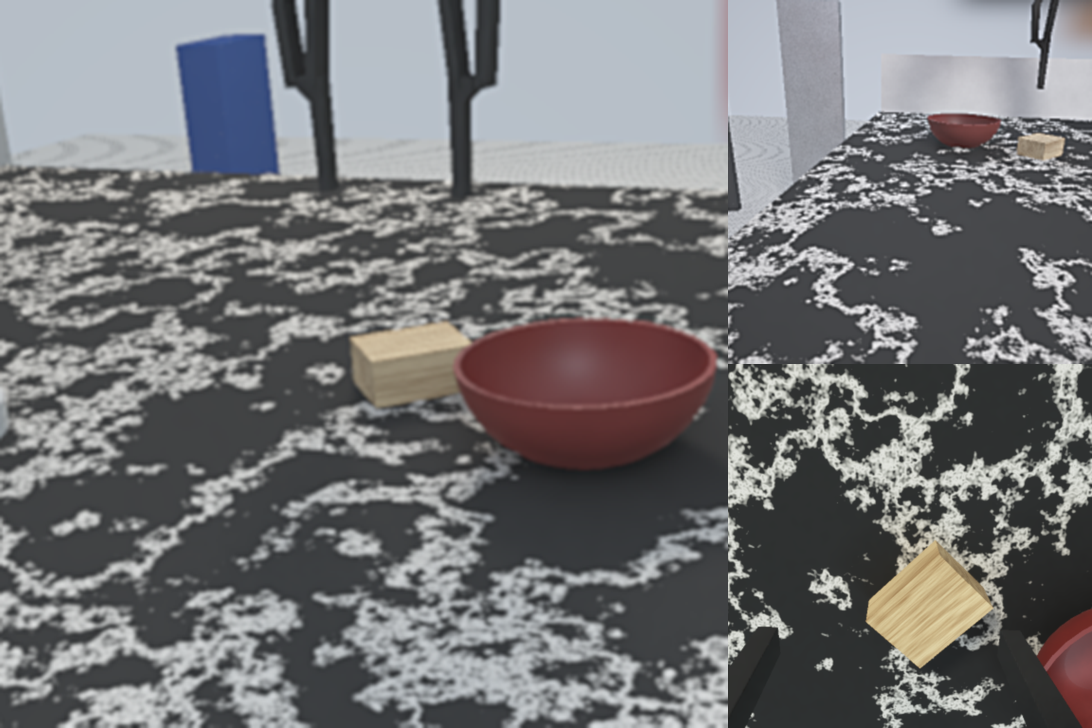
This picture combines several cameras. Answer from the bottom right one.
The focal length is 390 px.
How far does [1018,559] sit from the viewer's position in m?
0.242

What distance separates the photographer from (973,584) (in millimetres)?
229

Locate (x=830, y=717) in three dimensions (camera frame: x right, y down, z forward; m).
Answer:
(-0.057, 0.122, 0.279)

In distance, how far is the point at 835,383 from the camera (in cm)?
20.6

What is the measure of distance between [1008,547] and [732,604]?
17.7cm

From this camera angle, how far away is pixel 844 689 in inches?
10.67

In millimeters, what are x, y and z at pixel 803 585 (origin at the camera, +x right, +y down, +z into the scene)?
(-67, 25, 244)

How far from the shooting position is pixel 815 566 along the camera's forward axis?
240 mm

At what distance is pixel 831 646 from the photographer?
259mm

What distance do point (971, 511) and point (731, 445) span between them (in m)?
0.141

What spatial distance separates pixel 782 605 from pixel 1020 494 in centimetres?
16.2

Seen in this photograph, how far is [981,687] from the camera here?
27.4 cm

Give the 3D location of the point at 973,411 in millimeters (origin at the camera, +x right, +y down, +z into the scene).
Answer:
(34, -73, 213)

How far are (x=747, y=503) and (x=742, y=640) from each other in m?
0.094

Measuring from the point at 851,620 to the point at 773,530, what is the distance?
0.075 m

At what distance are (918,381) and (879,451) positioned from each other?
0.042m

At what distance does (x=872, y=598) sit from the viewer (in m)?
0.246

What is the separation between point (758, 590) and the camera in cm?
24.4
